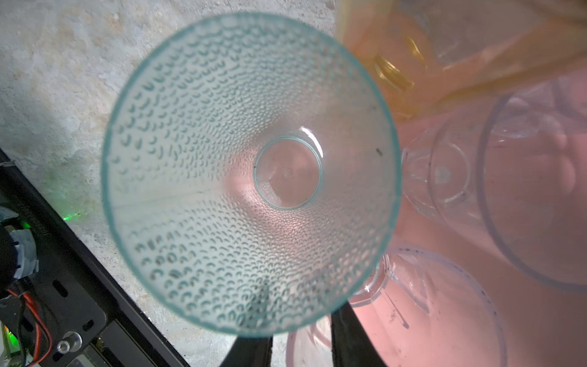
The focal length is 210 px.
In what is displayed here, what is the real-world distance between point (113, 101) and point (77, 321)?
6.84 inches

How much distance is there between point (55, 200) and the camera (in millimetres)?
183

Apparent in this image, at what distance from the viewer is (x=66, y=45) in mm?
173

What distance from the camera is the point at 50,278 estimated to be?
7.11 inches

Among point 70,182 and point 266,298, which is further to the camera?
point 70,182

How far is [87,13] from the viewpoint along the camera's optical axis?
171mm

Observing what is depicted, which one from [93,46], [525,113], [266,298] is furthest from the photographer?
[93,46]

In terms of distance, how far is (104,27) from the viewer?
17.1 centimetres

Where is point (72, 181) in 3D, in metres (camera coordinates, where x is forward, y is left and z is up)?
(0.181, 0.187, 0.001)

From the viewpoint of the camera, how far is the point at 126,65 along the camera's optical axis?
172 mm

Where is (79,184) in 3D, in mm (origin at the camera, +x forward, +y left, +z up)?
(182, 181, -1)

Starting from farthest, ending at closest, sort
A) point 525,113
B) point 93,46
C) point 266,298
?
point 93,46 > point 525,113 > point 266,298

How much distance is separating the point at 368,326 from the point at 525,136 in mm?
184

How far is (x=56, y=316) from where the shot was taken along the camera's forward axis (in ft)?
0.597

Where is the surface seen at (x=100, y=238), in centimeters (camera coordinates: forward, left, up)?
(18.4, 16.5, -4.4)

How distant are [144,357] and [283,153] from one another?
0.666ft

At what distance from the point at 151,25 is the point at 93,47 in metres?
0.050

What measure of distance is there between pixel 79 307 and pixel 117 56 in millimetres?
196

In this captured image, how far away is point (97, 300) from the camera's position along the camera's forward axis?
0.596 ft

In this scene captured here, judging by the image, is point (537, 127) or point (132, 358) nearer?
point (537, 127)

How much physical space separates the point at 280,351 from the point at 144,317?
0.122 metres

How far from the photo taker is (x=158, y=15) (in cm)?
17.0
